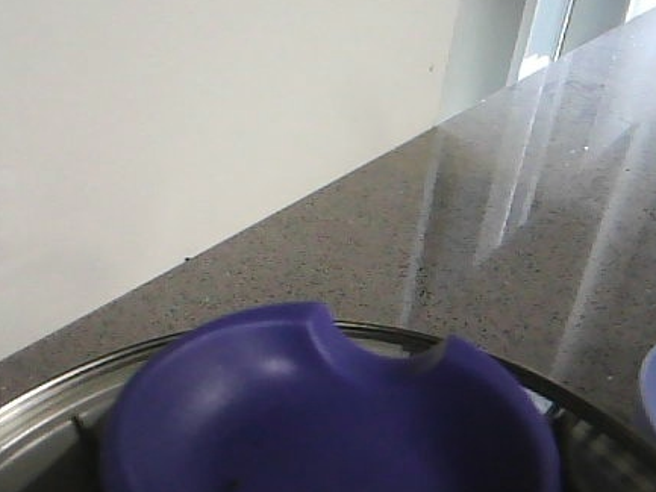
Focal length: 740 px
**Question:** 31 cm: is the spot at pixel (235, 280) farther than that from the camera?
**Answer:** Yes.

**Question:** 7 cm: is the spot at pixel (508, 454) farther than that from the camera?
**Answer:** Yes.

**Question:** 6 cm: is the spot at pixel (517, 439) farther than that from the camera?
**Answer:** Yes.

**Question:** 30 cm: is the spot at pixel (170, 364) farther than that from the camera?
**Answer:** No.

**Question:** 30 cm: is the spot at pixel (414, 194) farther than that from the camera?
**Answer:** Yes.

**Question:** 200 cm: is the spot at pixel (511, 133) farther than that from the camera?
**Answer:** No.

